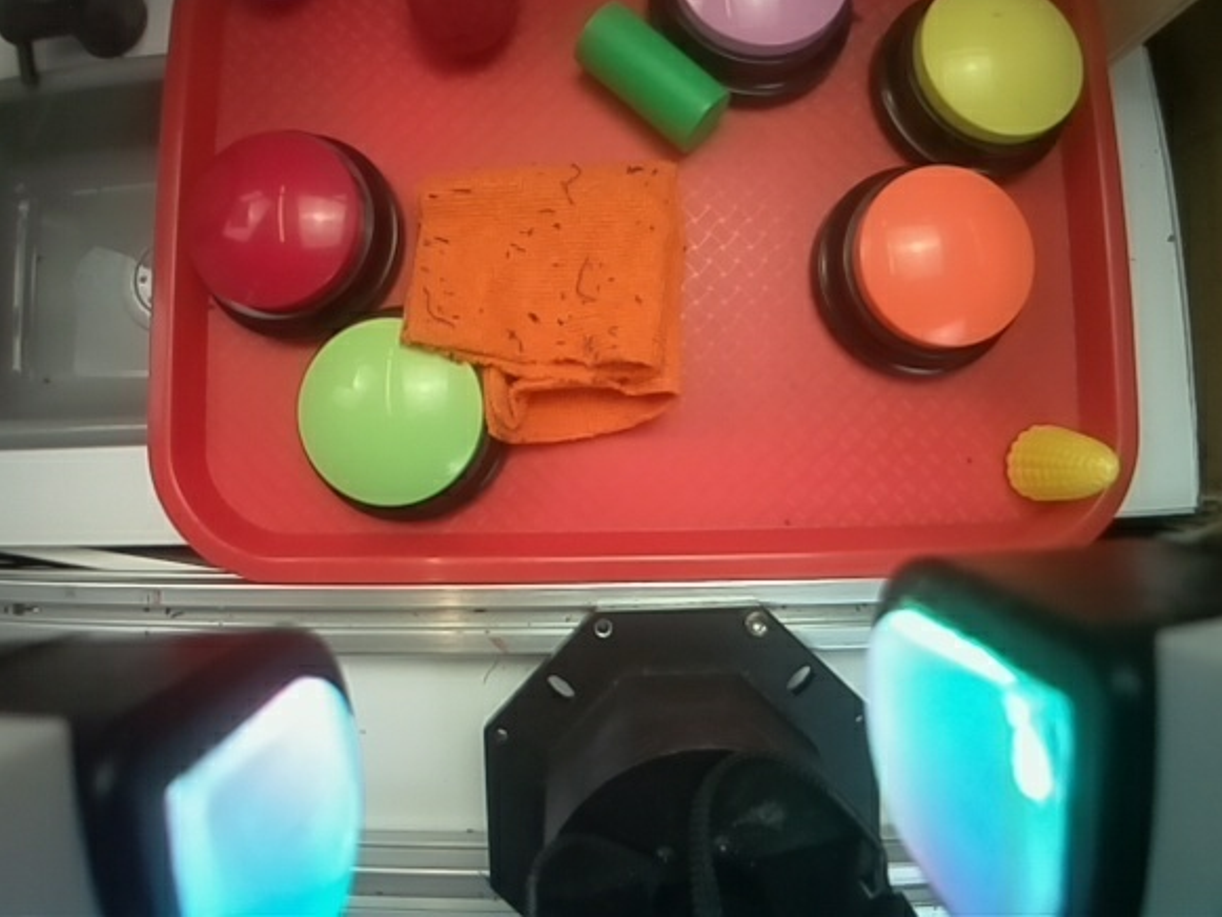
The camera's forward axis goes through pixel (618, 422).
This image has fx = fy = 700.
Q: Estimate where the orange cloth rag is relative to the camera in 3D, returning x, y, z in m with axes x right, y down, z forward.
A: (-0.026, -0.050, 0.272)
